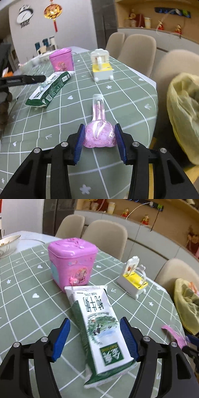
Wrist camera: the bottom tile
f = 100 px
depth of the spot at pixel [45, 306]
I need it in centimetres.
16.6 centimetres

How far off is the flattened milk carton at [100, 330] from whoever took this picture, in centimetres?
13.1 centimetres

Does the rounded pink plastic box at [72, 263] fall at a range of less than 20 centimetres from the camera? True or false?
true

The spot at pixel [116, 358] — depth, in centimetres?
10.8 centimetres

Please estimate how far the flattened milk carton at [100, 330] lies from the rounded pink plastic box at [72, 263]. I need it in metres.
0.110 metres

